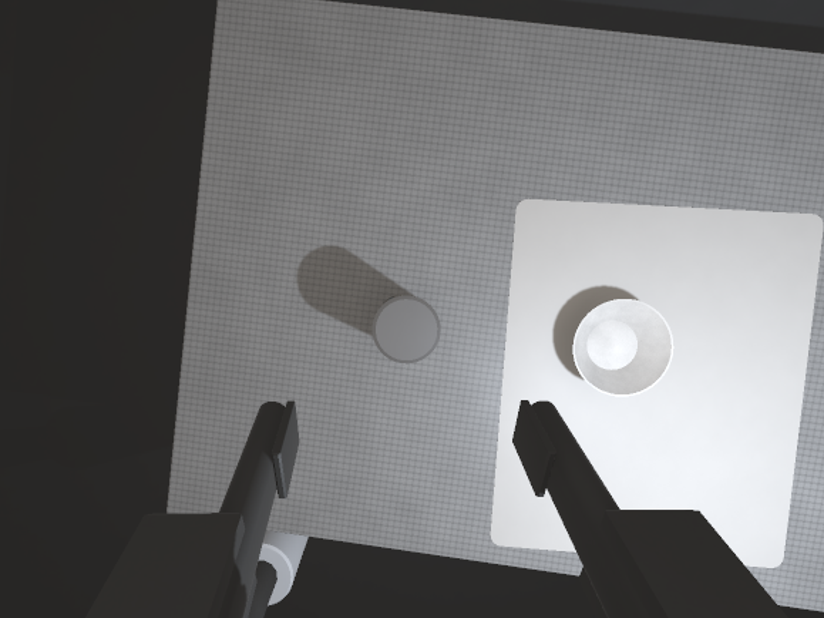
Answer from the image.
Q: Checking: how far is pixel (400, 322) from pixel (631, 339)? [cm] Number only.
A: 32.2
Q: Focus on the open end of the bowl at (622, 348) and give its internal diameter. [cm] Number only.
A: 11.8
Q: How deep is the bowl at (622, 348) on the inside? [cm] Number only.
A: 2.4
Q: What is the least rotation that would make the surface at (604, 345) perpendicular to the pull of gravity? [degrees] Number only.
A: 0
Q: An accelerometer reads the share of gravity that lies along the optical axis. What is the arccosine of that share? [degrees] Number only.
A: 4
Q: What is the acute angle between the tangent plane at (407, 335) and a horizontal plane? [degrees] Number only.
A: 0
